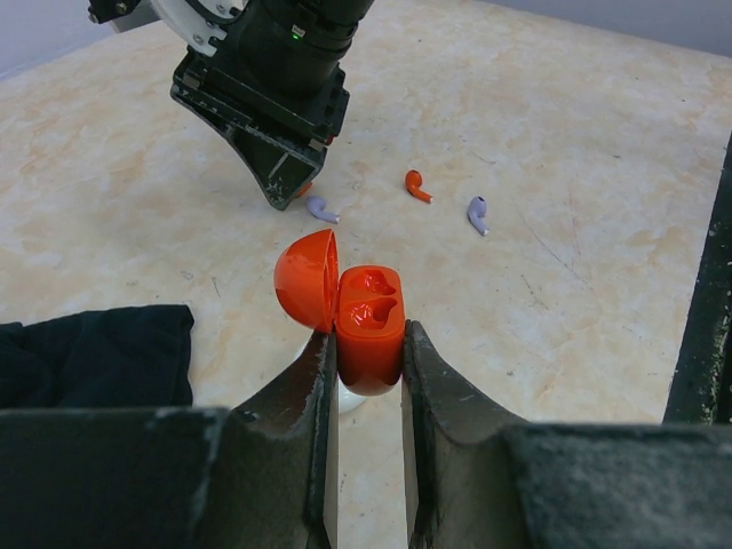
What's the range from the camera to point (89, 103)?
Looking through the camera, point (89, 103) is about 46.9 centimeters away.
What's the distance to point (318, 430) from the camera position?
The distance from the camera to point (318, 430) comes out to 8.2 centimeters.
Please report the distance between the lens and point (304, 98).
The distance from the camera to point (304, 98) is 27.3 centimeters.
